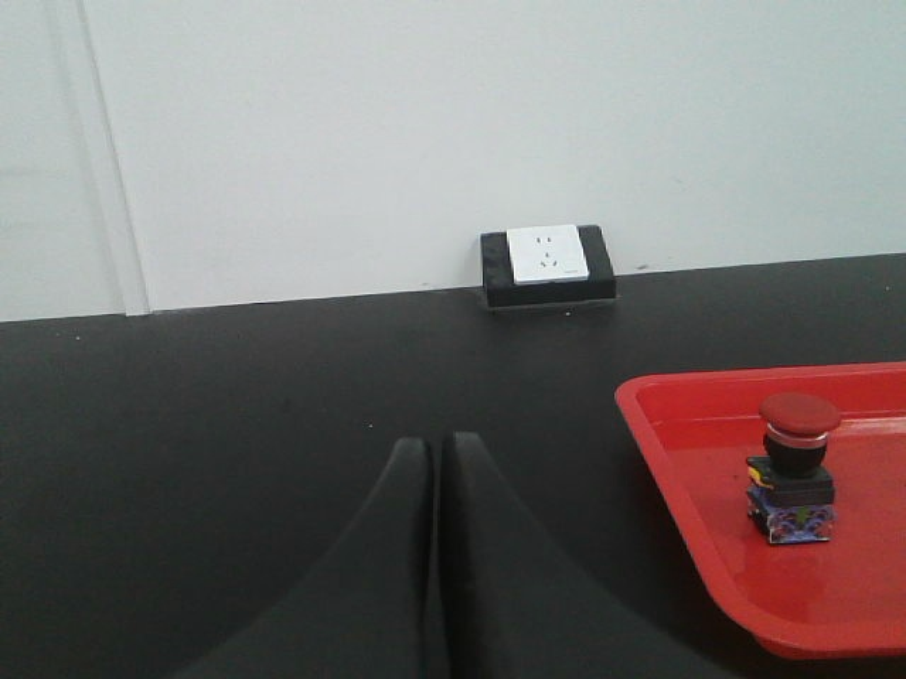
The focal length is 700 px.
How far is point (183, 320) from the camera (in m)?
0.86
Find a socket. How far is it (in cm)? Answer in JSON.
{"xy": [545, 253], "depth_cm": 82.9}
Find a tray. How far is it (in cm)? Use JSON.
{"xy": [818, 600], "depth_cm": 34.5}
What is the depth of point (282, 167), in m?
0.85
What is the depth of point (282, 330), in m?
0.80
